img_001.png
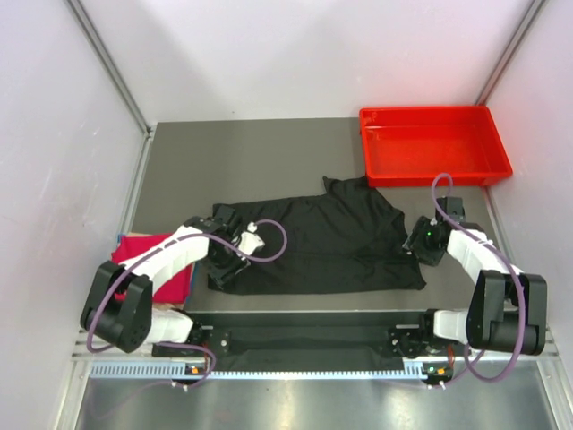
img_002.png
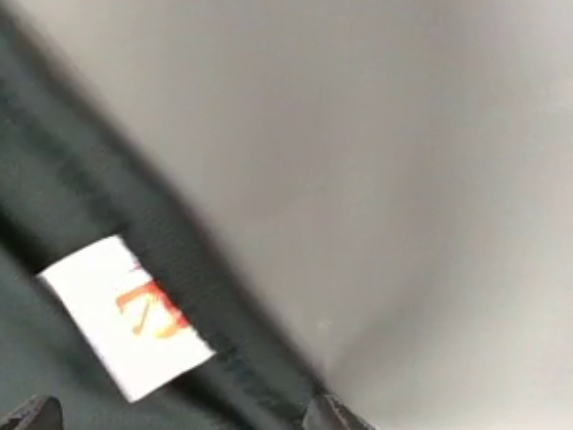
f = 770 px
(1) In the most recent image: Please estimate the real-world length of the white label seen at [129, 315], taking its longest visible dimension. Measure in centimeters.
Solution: 3.1 centimetres
